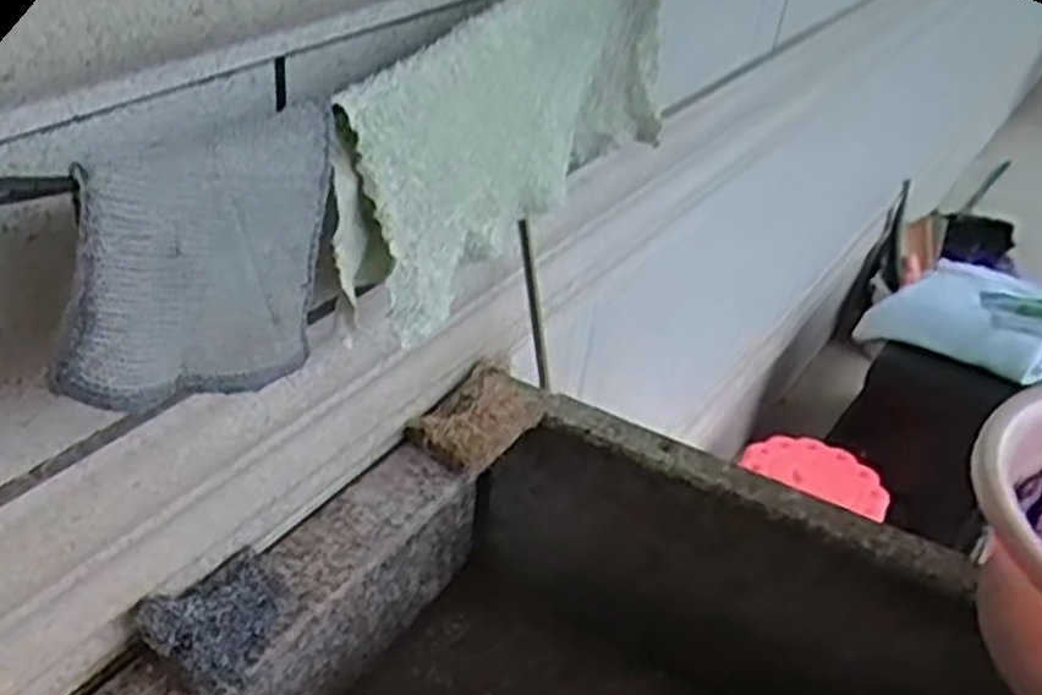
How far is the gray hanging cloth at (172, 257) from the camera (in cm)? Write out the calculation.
Edge pixels: (231, 124), (231, 393)
True size: about 11.0 cm
Size in pixels = 393 - 124 = 269 px
Focal length: about 950 px
Depth = focal length * true size / size in pixels = 950 * 11.0 / 269 = 38.8 cm
